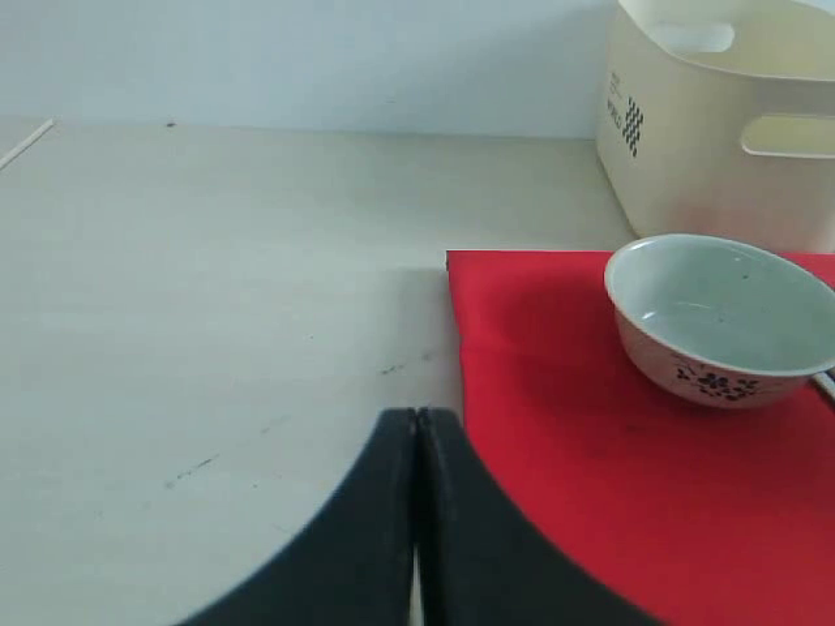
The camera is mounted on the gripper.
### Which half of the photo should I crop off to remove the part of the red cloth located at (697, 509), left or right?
Right

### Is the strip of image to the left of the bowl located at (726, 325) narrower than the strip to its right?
No

